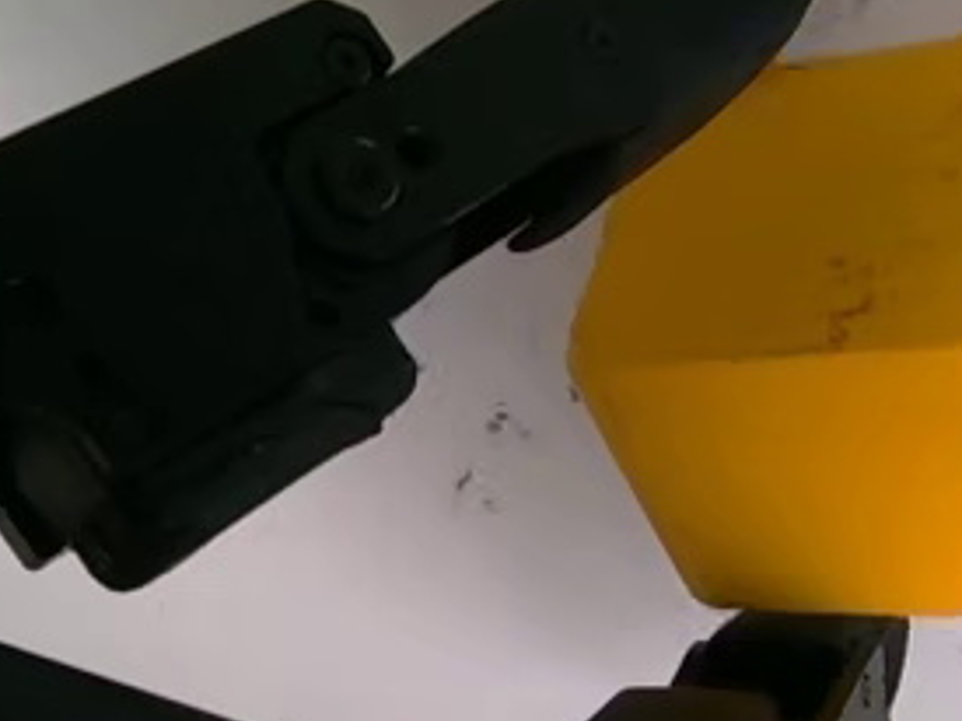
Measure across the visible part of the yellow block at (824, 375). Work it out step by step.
Actual span ≈ 6.4 cm
Edges: (816, 62), (831, 614)
Span in pixels = √((831 - 816)² + (614 - 62)²) = 552 px
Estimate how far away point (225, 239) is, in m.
0.09
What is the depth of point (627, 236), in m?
0.15
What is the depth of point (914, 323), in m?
0.13
